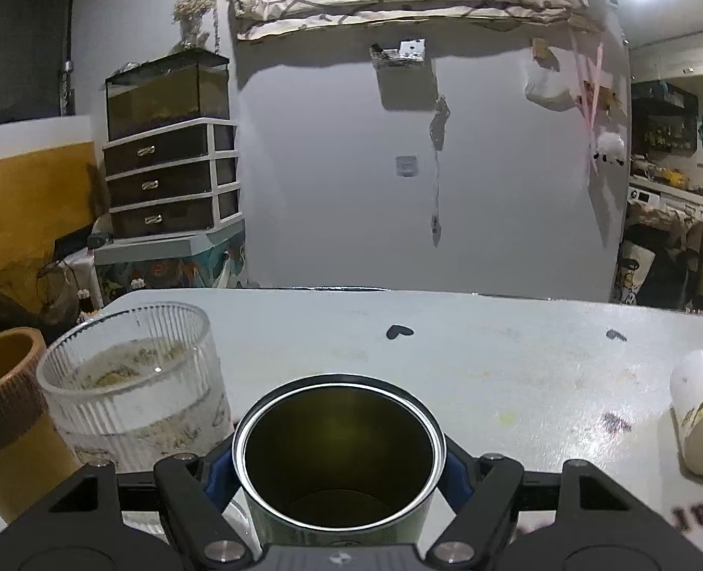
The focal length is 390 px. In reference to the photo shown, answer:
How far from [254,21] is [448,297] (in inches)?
36.74

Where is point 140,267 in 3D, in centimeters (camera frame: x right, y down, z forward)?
(-52.0, -6.0, 86.8)

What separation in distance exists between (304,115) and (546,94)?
0.658 metres

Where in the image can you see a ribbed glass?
[131, 384]

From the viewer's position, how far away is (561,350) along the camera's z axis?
34.4 centimetres

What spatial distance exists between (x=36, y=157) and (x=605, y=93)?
1624mm

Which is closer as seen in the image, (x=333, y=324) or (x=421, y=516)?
(x=421, y=516)

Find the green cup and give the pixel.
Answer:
[337,457]

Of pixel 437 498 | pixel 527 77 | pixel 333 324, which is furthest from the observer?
pixel 527 77

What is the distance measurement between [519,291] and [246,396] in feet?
3.188

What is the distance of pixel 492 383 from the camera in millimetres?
299

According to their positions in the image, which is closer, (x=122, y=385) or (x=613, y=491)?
(x=613, y=491)

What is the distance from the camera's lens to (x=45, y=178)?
2.894ft

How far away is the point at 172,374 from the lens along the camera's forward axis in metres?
0.116

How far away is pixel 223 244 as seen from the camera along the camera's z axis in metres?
0.987

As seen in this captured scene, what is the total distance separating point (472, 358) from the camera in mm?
336

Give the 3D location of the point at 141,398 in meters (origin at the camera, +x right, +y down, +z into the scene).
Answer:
(-0.067, 0.034, 0.107)

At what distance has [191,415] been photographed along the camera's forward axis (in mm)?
119

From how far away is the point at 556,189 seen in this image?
95.7 cm
